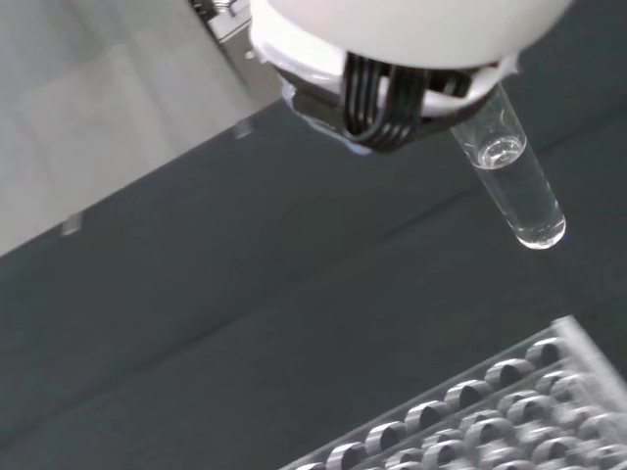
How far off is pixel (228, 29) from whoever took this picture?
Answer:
I'd estimate 205.6 centimetres.
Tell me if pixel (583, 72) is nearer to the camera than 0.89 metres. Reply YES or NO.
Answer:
YES
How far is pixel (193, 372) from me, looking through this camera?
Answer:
51.2 centimetres, roughly.
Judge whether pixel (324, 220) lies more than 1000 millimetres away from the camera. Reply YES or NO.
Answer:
NO
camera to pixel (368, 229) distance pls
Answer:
54.2 centimetres from the camera.
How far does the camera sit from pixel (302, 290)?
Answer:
Estimated at 52.5 centimetres.
